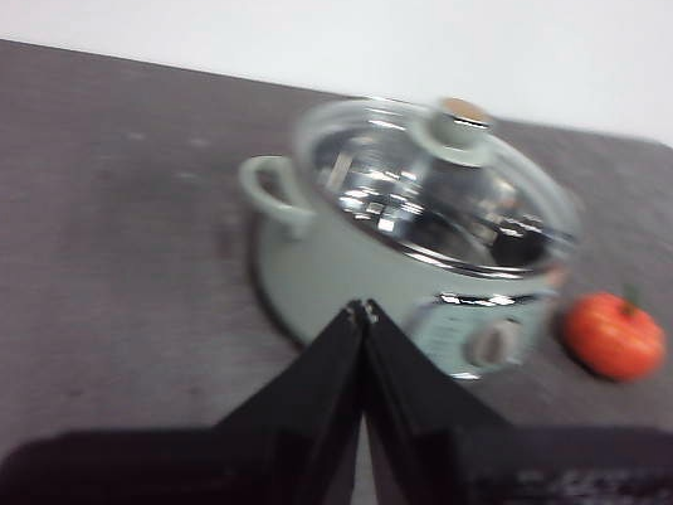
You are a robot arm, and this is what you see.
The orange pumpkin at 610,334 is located 44.0 cm from the end effector's fingertips.
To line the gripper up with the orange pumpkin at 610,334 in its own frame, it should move 21.9 cm right and 21.2 cm down.
